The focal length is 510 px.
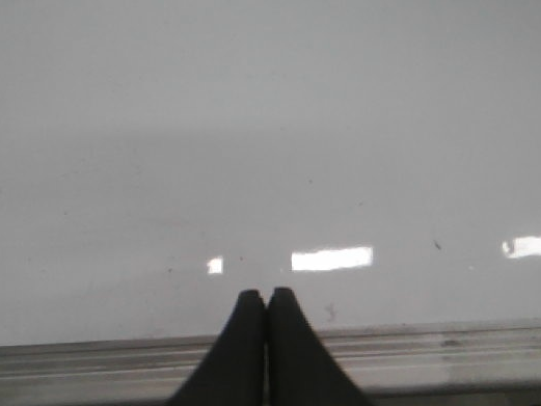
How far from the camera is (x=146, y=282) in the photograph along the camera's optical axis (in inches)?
6.35

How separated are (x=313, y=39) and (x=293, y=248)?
0.068 m

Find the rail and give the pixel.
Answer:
(451, 348)

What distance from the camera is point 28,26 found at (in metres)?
0.163

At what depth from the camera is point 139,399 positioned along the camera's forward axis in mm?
154

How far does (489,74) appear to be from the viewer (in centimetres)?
16.6

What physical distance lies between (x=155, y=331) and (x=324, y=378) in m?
0.094

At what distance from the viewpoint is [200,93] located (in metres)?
0.164

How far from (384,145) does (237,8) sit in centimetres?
6.6

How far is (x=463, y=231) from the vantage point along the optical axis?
0.538ft

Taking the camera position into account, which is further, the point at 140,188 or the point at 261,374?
the point at 140,188

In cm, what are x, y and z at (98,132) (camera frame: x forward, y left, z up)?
(16.3, 5.5, 2.3)

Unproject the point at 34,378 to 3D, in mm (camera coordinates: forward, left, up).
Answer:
(154, 70, -52)

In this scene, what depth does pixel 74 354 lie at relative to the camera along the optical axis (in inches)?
6.17

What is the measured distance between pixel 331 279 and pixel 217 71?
77 mm

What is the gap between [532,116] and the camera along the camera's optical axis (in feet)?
0.545

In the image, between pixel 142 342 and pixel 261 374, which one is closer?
pixel 261 374
